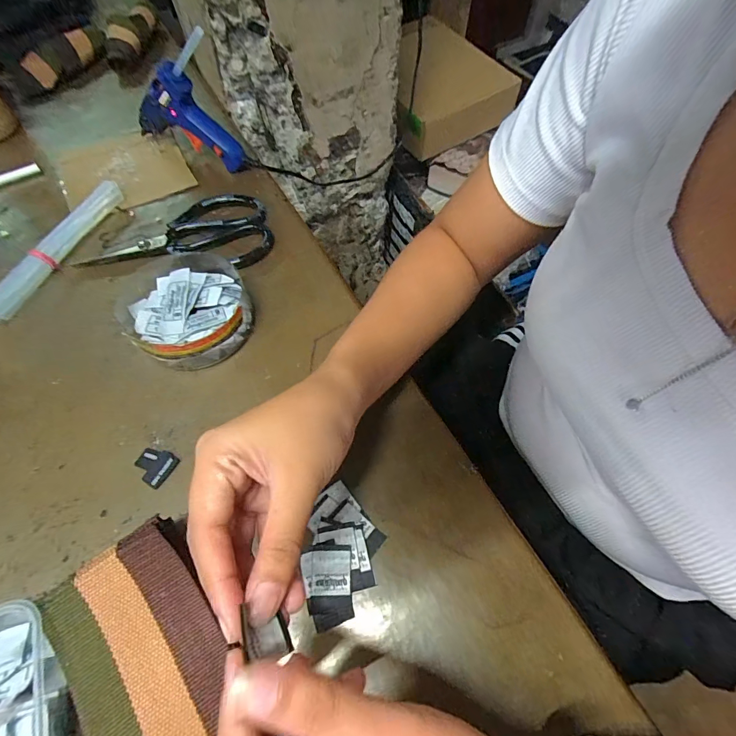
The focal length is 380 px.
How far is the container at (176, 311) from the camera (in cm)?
32.4
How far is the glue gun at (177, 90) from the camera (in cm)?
40.8
